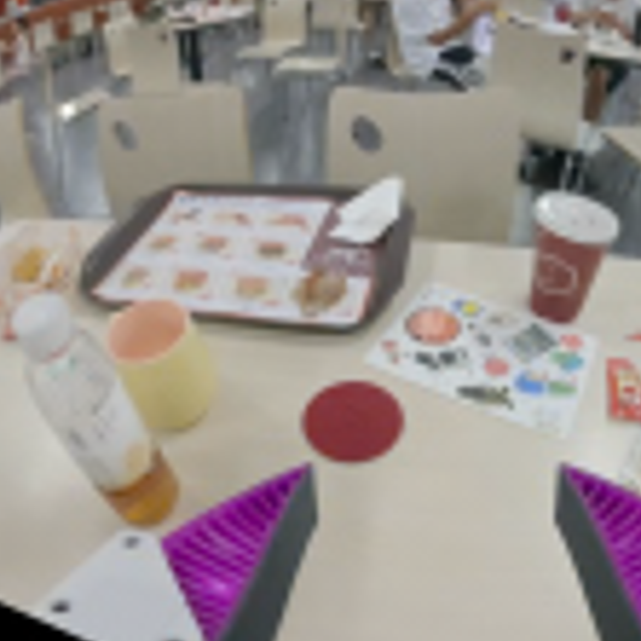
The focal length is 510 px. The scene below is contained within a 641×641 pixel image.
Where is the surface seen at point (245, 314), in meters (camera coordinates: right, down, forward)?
(-0.084, -0.006, 0.556)

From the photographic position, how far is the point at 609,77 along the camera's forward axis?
217.8cm

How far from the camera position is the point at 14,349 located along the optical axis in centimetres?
56.5

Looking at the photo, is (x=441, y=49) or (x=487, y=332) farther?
(x=441, y=49)

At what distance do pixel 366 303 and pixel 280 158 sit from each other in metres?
2.499

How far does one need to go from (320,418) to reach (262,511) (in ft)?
1.084

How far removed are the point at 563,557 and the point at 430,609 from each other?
0.359 feet

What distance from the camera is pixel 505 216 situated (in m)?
0.907

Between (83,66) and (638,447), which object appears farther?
(83,66)

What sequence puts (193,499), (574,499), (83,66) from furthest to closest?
(83,66), (193,499), (574,499)

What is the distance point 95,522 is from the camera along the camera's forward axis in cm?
38.7

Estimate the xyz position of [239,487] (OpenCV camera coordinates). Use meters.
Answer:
(-0.073, 0.140, 0.409)

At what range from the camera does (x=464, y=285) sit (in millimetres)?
579

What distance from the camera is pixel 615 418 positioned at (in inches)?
16.16

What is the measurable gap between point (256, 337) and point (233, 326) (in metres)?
0.035

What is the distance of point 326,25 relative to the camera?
3528mm

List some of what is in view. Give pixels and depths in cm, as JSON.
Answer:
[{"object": "bench", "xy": [430, 626], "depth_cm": 30.2}, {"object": "red cup", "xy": [568, 256], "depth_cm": 45.4}, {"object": "amber cup", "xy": [164, 366], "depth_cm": 41.4}, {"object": "bottle", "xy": [77, 412], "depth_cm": 29.2}, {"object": "tray", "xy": [245, 251], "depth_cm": 66.0}, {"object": "red lid", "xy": [355, 418], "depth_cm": 45.1}]

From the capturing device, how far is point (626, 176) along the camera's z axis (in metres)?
2.457
